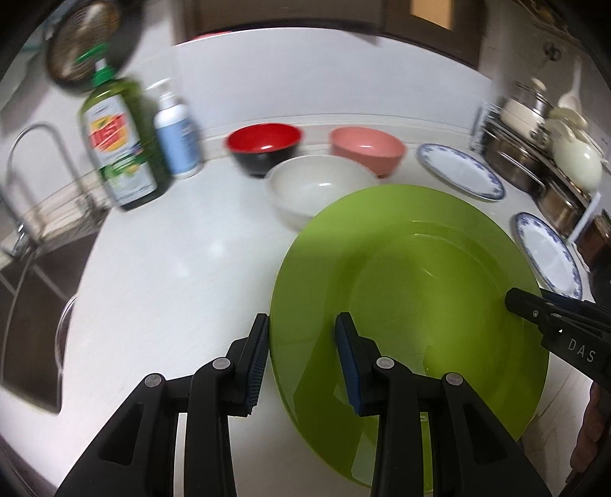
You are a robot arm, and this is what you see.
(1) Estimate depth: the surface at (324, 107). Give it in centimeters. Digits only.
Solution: 37.6
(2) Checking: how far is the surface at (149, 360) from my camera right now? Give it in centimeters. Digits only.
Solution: 16.8
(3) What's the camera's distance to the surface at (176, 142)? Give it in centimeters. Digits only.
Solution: 29.4
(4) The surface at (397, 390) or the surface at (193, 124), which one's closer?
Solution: surface at (397, 390)
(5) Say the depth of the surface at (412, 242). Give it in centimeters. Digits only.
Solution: 15.8
